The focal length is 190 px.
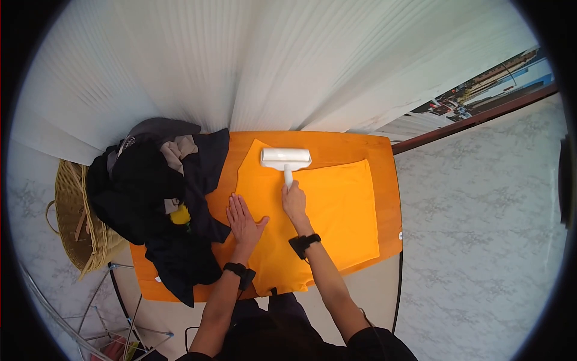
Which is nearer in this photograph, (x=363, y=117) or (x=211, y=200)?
(x=211, y=200)

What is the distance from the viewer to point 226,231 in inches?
21.90

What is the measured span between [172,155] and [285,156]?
0.357m

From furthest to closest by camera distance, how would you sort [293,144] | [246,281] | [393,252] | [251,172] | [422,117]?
[422,117], [393,252], [293,144], [251,172], [246,281]

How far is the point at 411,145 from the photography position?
4.348ft

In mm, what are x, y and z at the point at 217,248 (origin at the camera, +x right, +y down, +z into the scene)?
(-240, 222, 547)

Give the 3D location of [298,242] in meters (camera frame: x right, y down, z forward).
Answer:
(0.021, 0.168, 0.486)

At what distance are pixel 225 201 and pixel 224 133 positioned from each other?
0.232 metres

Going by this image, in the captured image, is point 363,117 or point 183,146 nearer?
point 183,146

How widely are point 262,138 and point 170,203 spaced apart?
0.381 metres

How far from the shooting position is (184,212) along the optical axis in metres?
0.469

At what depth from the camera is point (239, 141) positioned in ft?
2.009

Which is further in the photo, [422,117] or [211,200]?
[422,117]

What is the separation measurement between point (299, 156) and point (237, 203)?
260 mm

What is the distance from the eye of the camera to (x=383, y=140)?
81.1cm

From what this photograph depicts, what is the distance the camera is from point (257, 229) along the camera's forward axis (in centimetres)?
55.3

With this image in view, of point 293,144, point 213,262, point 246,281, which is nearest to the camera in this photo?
point 246,281

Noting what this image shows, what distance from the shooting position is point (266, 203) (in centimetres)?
61.1

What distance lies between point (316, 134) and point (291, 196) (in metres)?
0.308

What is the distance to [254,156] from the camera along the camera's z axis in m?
0.622

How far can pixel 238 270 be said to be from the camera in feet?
1.425

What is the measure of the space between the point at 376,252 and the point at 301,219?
47.1 centimetres

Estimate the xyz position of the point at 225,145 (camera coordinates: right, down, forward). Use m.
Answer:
(-0.223, -0.120, 0.597)
